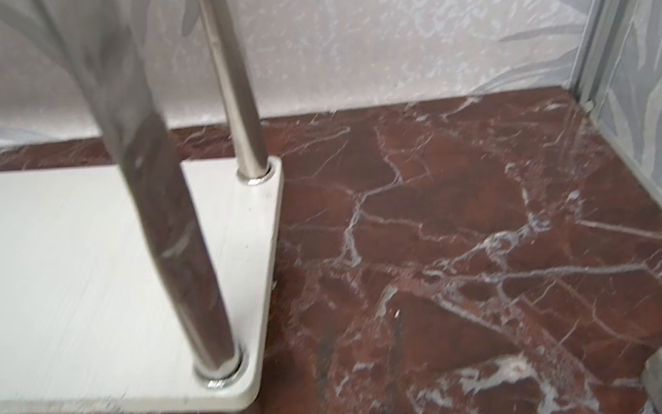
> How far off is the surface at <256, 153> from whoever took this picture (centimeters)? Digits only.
35.9
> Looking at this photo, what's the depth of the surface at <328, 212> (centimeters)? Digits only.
43.3
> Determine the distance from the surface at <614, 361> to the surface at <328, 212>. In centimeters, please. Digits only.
24.7
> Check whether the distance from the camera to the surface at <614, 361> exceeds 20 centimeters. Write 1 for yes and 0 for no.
1
